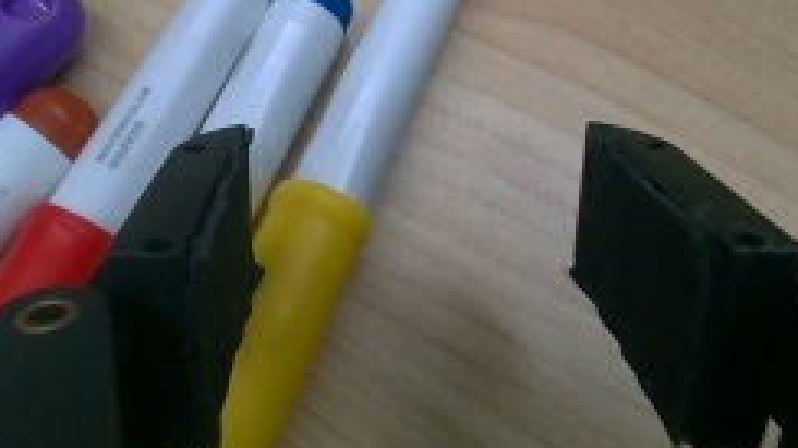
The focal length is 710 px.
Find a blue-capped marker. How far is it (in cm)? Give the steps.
Pixel: (266, 96)
Edge pixels: (237, 66), (313, 104)
Size in pixels = √((313 - 237)² + (104 - 66)²) = 85 px
True size ≈ 1.5 cm
Distance from the camera = focal length × true size / size in pixels = 710 × 1.5 / 85 = 12.5 cm
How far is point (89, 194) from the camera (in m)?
0.110
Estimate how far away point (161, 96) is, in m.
0.118
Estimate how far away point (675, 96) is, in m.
0.144
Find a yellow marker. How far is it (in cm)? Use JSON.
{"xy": [315, 227], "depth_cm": 11.0}
